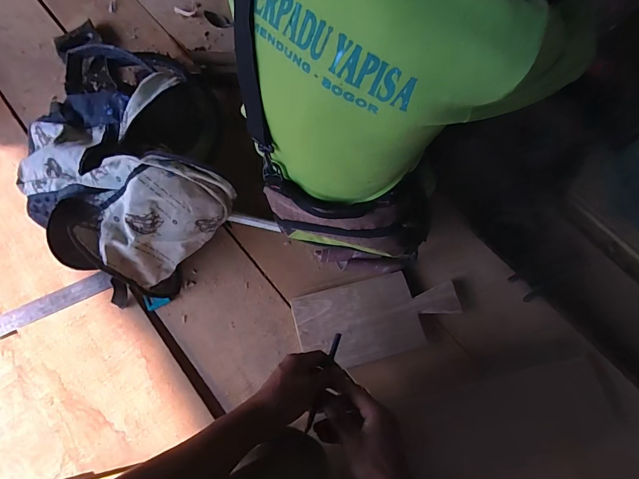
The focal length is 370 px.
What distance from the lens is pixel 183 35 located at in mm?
886

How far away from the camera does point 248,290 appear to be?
2.234ft

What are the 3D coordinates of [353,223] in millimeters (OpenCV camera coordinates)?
(49, -24, 535)

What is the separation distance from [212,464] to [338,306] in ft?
1.114

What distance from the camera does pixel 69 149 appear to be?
599mm

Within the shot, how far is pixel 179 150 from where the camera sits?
28.41 inches

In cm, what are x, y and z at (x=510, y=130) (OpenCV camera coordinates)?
(45.4, -25.9, 87.4)

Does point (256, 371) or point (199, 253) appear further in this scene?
point (199, 253)

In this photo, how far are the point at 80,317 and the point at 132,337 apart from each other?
0.100 meters

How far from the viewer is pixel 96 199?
2.018 feet

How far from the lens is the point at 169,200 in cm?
56.0

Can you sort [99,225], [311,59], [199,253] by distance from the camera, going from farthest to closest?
1. [199,253]
2. [99,225]
3. [311,59]

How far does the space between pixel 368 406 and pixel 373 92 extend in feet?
1.173

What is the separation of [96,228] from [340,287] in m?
0.407

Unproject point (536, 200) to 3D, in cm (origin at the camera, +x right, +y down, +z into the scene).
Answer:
(52.6, -9.3, 89.3)

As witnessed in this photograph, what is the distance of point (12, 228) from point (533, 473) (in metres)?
1.010

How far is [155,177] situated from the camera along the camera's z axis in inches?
21.08

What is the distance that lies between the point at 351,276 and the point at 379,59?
1.401 ft

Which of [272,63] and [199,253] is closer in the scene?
[272,63]

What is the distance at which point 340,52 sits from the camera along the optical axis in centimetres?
33.9

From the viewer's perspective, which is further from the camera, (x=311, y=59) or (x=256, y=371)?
(x=256, y=371)

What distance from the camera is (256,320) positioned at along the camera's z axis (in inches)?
26.11

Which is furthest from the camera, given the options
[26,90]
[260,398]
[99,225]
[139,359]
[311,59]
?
[26,90]
